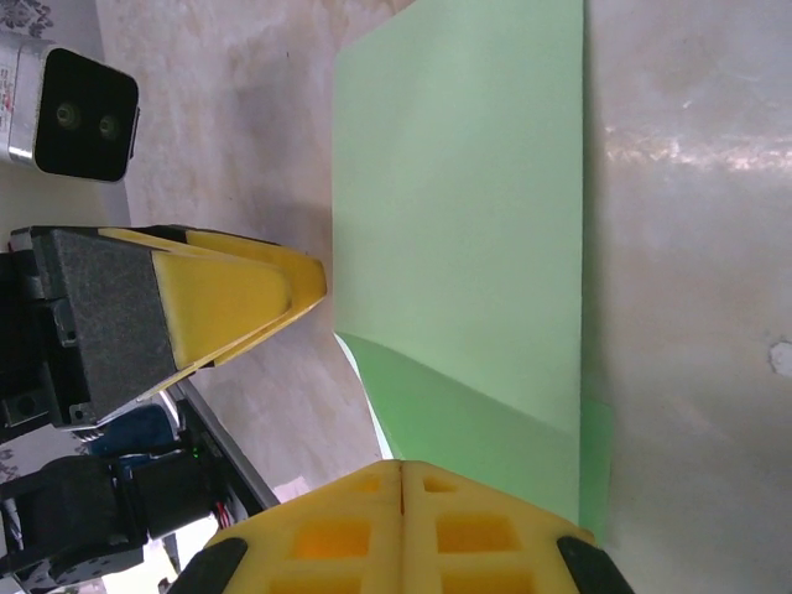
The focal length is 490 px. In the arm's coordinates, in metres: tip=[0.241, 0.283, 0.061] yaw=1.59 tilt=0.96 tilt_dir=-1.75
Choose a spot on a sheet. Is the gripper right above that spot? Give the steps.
Sheet: at (472, 223)
Where the gripper would land: (557, 411)
Error right in the picture ≈ -0.033 m
Error up in the picture ≈ 0.043 m
Picture right, in the arm's axes = (cos(yaw), sin(yaw)) = (cos(1.59), sin(1.59)) = (-0.019, 1.000)
Picture up, in the arm's axes = (-sin(yaw), cos(yaw)) = (-1.000, -0.019)
Move = error right · picture right + error up · picture up = -0.033 · (-0.019, 1.000) + 0.043 · (-1.000, -0.019) = (-0.042, -0.034) m
Target = tip + move = (0.241, 0.283) + (-0.042, -0.034) = (0.199, 0.249) m
Distance to move = √((-0.042)² + (-0.034)²) = 0.054 m
Lined up (within 0.02 m)? 0.054 ≥ 0.02, so no
